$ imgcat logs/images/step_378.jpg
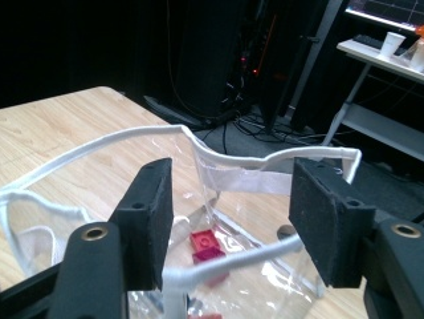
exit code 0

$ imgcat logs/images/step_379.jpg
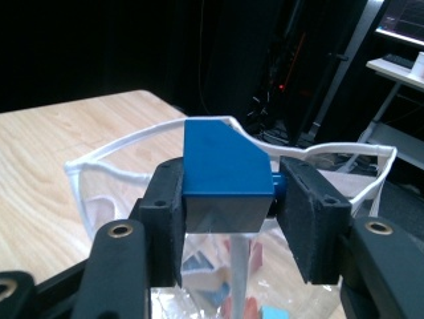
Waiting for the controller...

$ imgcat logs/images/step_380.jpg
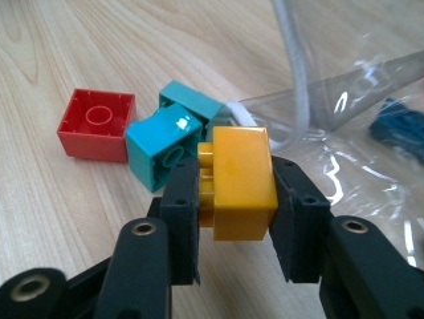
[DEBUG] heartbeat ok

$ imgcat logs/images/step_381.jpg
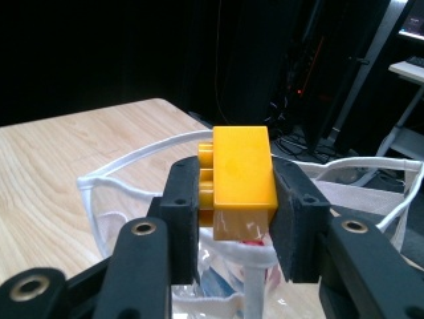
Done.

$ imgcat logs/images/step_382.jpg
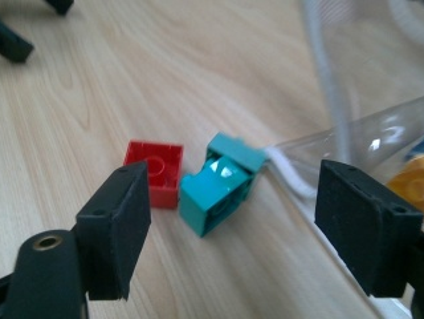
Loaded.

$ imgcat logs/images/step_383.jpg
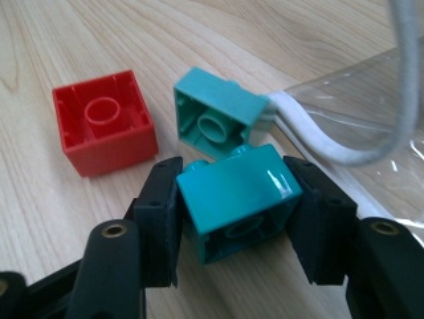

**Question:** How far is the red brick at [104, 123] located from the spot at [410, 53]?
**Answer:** about 9.4 centimeters

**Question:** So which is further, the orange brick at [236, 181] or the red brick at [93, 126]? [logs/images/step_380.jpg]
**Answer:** the red brick

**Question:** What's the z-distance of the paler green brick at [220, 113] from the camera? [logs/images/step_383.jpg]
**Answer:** about 10.3 centimeters

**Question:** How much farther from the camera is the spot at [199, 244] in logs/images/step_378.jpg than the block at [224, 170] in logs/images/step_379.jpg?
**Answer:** 27.8 centimeters

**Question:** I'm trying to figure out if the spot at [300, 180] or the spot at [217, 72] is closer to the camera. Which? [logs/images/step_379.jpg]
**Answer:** the spot at [300, 180]

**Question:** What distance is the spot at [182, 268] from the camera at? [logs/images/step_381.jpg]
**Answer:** about 7.6 centimeters

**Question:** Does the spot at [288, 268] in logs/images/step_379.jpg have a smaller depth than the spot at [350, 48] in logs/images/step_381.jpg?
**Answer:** yes

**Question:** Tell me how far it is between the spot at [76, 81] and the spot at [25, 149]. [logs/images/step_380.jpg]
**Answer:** about 5.8 centimeters

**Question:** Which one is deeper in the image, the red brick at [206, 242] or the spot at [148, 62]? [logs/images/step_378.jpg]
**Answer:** the spot at [148, 62]

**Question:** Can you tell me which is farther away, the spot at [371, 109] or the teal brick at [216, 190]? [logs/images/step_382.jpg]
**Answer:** the spot at [371, 109]

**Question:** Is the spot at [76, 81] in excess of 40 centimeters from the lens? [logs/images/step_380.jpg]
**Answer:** no

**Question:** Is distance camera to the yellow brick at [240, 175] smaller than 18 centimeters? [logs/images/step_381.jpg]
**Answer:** yes

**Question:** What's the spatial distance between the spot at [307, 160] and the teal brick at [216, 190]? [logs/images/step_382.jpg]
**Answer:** about 8.5 centimeters

